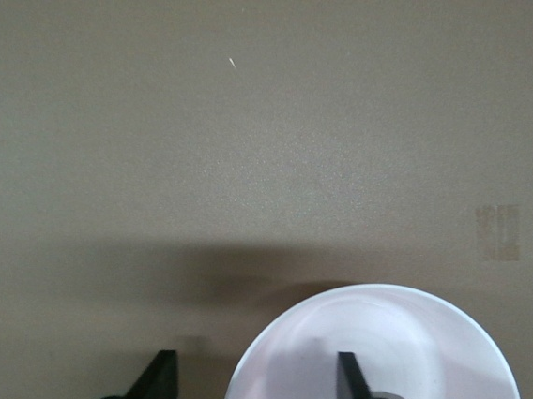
### In the image from the wrist camera, what shift lines the gripper up on the white bowl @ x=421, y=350?
80 millimeters right, then 1 millimeter up.

### Find the distance between the white bowl and the camera.
Approximately 177 millimeters.

